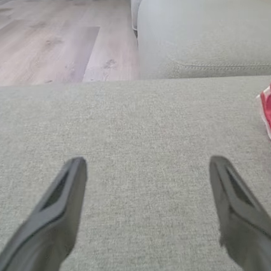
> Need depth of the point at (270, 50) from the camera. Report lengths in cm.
approx. 61.1 cm
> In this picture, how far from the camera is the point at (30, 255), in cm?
approx. 6.6 cm
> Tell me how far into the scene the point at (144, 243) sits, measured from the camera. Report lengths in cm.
approx. 18.3 cm
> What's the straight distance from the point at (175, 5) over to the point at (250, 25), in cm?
approx. 33.8 cm
